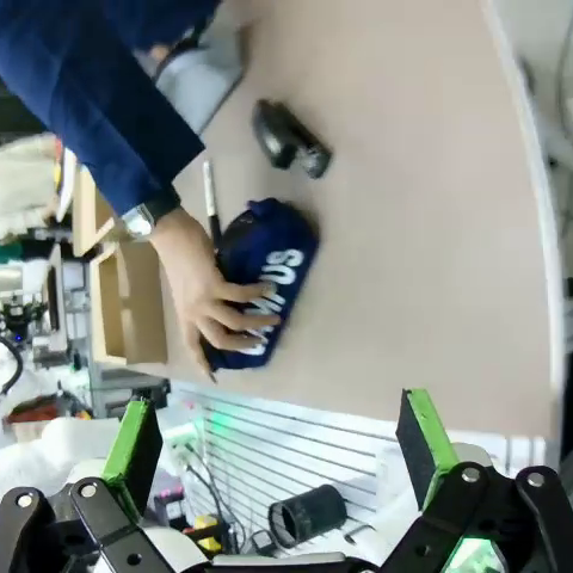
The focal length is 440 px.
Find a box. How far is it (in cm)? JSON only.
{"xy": [125, 283], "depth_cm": 81.7}
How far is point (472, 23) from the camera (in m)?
0.260
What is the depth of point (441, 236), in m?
0.316
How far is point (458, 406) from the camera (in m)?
0.307
